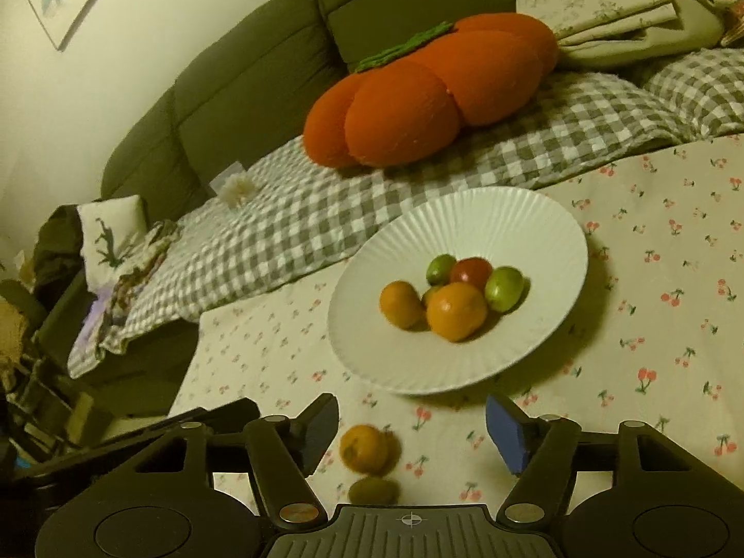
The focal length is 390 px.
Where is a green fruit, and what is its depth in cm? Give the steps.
Position in the image: (505, 285)
Opposite edges: (493, 310), (514, 268)
Apparent span = √((514 - 493)² + (310 - 268)²) = 47 px
True span ≈ 3.4 cm
Distance = focal length × true span / apparent span = 390 × 3.4 / 47 = 28.2 cm
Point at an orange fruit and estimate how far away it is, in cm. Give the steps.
Position in the image: (456, 311)
Opposite edges: (433, 330), (480, 291)
Apparent span = √((480 - 433)² + (330 - 291)²) = 61 px
True span ≈ 4.3 cm
Distance = focal length × true span / apparent span = 390 × 4.3 / 61 = 27.5 cm
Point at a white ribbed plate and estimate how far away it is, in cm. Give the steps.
Position in the image: (516, 227)
Opposite edges: (336, 355), (578, 224)
Apparent span = √((578 - 336)² + (355 - 224)²) = 275 px
True span ≈ 20.6 cm
Distance = focal length × true span / apparent span = 390 × 20.6 / 275 = 29.2 cm
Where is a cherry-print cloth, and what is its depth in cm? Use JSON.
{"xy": [694, 330], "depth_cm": 20.1}
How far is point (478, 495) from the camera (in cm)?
20.8
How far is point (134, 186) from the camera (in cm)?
102.8
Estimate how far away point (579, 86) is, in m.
0.393
